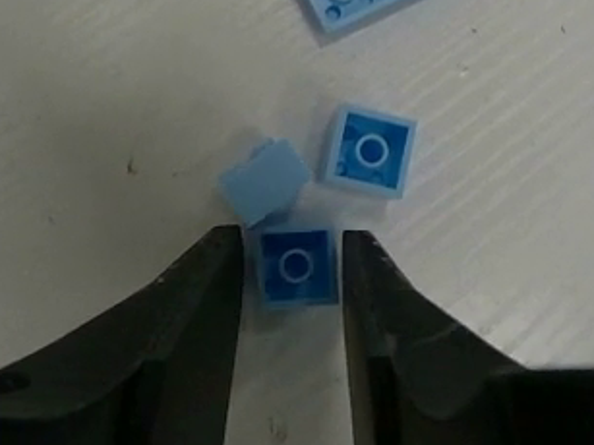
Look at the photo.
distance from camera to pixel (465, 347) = 8.8 cm.
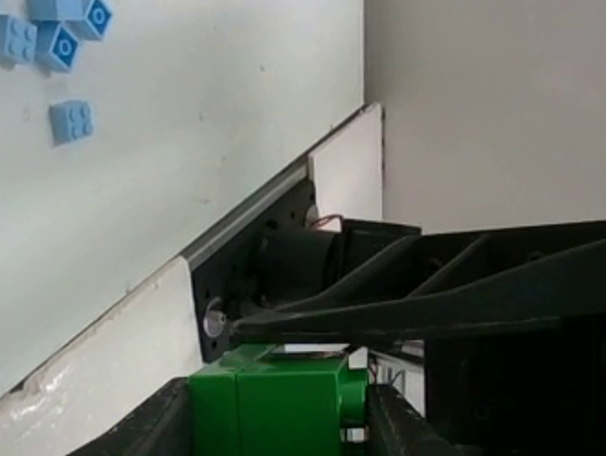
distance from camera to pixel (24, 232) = 33.1 cm.
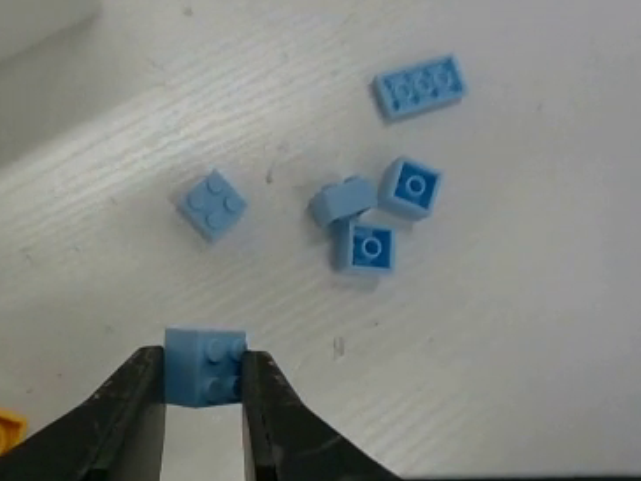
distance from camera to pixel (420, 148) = 25.0 cm.
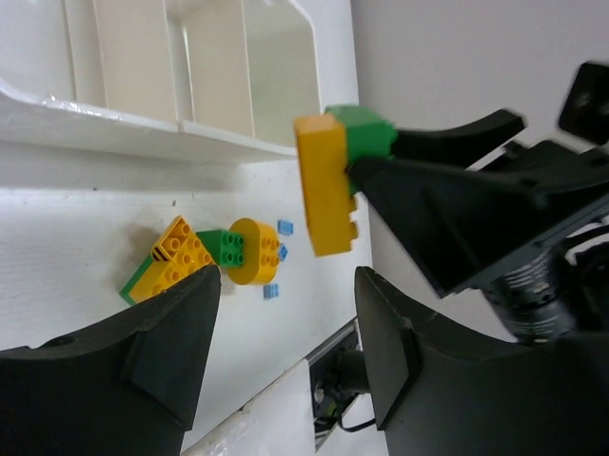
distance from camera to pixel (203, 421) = 32.4 cm.
